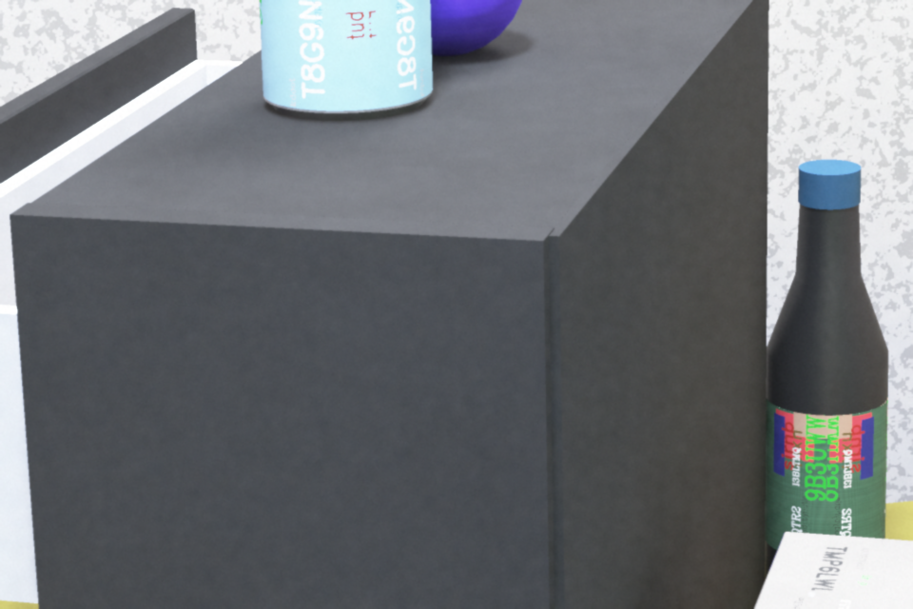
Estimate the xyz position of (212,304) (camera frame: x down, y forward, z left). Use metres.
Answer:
(0.000, 0.964, 0.082)

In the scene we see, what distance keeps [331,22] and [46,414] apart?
7.57 inches

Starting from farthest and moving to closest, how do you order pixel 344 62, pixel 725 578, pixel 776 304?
1. pixel 776 304
2. pixel 725 578
3. pixel 344 62

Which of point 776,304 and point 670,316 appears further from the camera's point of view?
point 776,304

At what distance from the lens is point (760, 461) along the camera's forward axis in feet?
4.569

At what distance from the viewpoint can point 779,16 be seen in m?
1.729

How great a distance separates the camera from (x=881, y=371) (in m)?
1.389

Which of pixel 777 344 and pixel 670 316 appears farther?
pixel 777 344

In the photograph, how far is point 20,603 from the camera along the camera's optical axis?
4.854ft

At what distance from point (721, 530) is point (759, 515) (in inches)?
4.51

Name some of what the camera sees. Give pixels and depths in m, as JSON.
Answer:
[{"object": "bottle", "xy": [826, 376], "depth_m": 1.377}]

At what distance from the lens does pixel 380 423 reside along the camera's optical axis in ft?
3.155

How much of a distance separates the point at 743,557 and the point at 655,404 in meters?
0.259

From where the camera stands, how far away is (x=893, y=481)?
72.17 inches

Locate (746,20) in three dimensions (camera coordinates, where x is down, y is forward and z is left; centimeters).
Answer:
(-12.7, 127.9, -12.9)

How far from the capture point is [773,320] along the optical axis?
1786mm

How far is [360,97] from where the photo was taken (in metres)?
1.087

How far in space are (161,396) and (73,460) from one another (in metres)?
0.043
